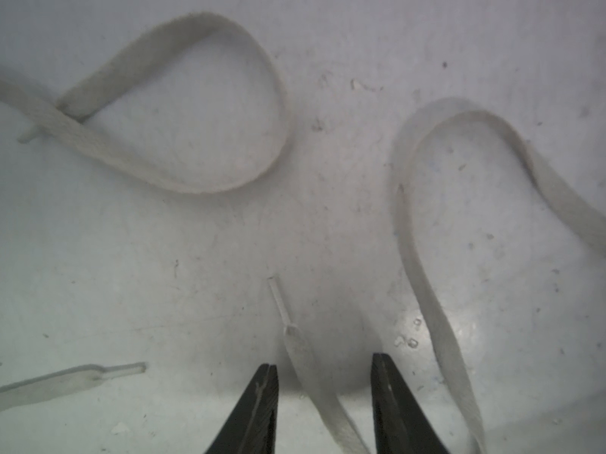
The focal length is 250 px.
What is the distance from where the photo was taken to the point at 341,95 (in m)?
0.076

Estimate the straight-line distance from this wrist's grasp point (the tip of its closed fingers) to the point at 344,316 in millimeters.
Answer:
25

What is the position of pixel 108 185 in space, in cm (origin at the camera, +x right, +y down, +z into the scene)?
(-6.6, -1.3, 8.8)

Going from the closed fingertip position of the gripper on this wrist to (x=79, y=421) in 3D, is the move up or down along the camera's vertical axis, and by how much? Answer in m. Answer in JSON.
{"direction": "down", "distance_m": 0.026}

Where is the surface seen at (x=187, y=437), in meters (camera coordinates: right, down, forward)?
(-0.048, 0.082, 0.106)

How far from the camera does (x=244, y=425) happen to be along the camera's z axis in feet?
0.210

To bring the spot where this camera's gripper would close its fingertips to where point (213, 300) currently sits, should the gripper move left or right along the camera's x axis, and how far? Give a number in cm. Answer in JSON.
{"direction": "left", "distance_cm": 3.5}

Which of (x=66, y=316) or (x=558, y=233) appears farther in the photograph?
(x=66, y=316)

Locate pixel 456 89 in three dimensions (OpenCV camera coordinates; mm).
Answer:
(44, -37, 73)

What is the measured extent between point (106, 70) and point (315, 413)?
13.2cm

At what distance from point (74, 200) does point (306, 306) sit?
0.287ft

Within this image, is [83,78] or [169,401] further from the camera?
[169,401]

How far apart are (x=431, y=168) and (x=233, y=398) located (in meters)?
0.107

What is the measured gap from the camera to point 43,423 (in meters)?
0.112

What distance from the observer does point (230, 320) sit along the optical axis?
0.094m

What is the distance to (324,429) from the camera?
0.099 metres

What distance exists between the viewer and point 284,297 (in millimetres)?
90

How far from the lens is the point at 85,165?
0.088 metres

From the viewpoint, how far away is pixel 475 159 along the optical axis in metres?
0.075

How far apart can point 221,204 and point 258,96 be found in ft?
0.111

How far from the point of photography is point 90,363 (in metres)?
0.103

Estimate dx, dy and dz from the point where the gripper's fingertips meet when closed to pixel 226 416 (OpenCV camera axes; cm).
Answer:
(-3.3, 2.0, 0.7)

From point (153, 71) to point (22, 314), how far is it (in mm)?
102

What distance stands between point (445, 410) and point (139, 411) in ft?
0.396
